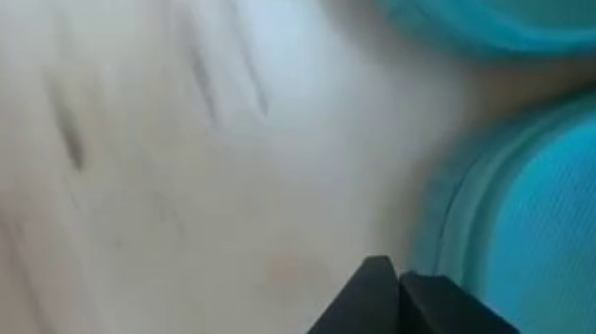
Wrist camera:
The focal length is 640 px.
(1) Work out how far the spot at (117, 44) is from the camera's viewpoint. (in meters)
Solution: Roughly 0.124m from the viewpoint.
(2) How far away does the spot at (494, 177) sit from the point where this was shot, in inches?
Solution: Depth: 4.6in.
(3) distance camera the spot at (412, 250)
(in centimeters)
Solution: Around 13.9cm.
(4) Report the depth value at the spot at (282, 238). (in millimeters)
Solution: The spot at (282, 238) sits about 133mm away.
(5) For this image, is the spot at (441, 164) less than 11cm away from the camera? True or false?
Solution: false
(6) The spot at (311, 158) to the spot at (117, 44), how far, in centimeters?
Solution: Best guess: 4.4cm.
